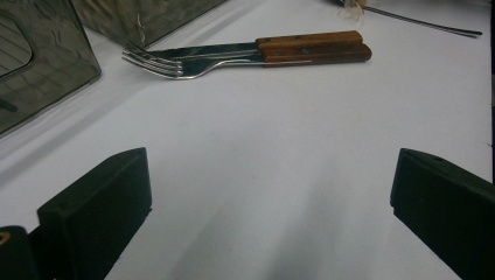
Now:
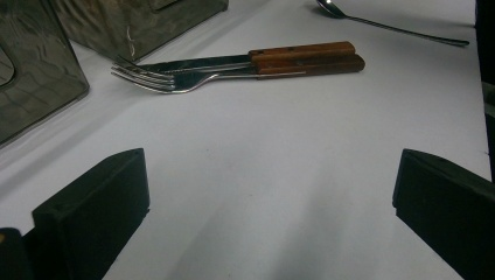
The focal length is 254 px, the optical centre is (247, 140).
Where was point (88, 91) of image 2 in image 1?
[99, 75]
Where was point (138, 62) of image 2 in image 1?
[148, 48]
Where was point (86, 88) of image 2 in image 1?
[98, 72]
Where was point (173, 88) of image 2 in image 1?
[181, 74]
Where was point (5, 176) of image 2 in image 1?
[24, 153]
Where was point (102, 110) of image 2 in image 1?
[113, 94]
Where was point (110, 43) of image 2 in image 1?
[121, 29]
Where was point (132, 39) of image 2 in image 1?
[142, 25]
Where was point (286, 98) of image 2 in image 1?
[291, 86]
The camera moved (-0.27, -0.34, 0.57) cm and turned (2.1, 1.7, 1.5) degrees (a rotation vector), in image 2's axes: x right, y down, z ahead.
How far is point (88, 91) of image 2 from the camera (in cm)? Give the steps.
Match in image 1: (99, 75)
Lens distortion: small
Corrected for the turn = (99, 75) rotated by (-2.1, -1.7, -1.5) degrees = (88, 88)
Shift in y = 88 − 91 = -3 px, too small to triangulate
Estimated depth ≈ 18.1 cm
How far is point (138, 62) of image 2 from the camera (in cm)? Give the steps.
Match in image 1: (148, 48)
Lens distortion: small
Corrected for the turn = (148, 48) rotated by (-2.1, -1.7, -1.5) degrees = (138, 60)
Shift in y = 60 − 62 = -2 px, too small to triangulate
Estimated depth ≈ 20.8 cm
